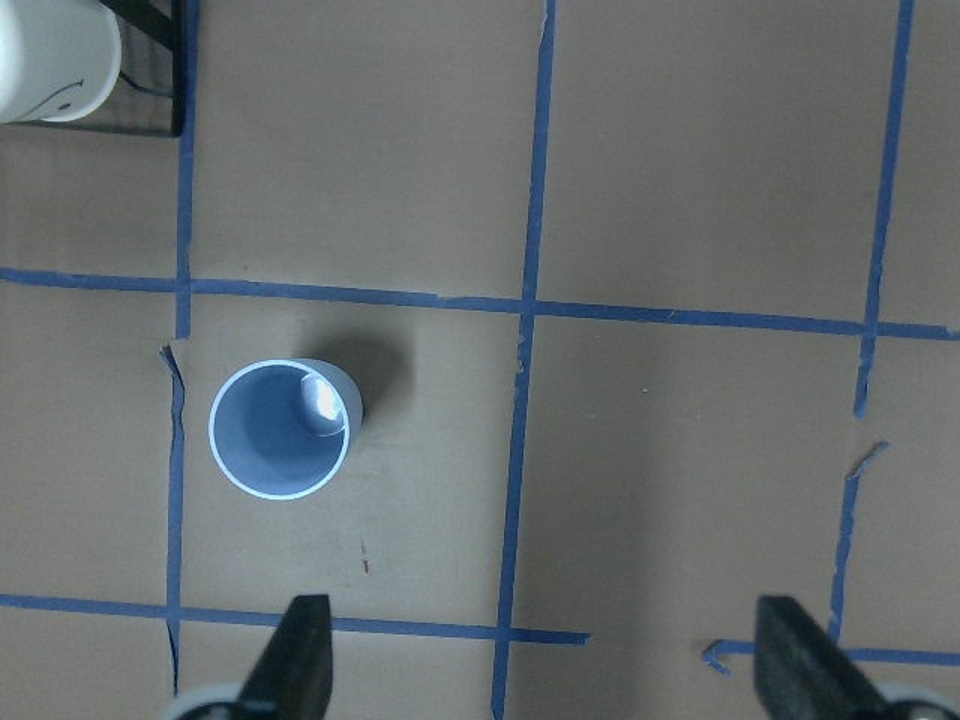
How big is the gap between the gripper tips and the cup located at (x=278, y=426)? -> 0.327 metres
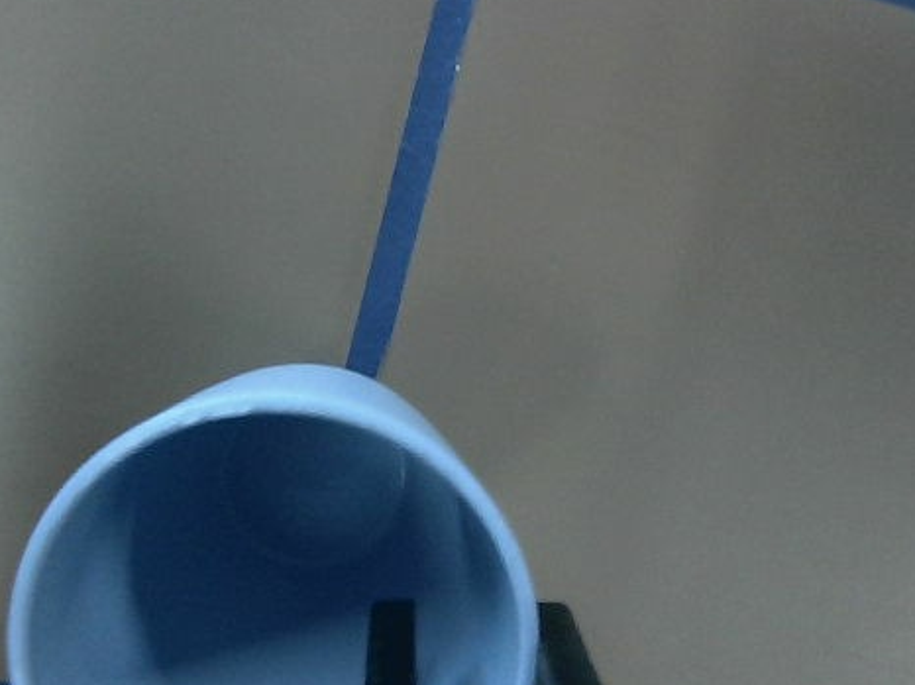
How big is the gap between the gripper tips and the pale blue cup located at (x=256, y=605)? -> 0.075 metres
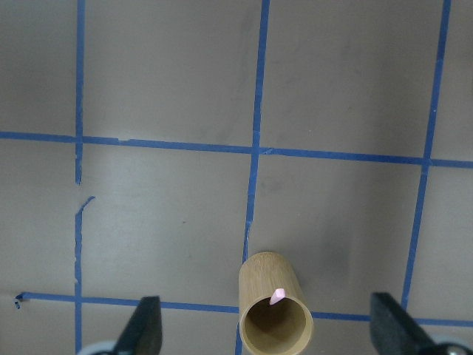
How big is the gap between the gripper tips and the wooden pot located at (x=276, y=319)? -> 0.317 metres
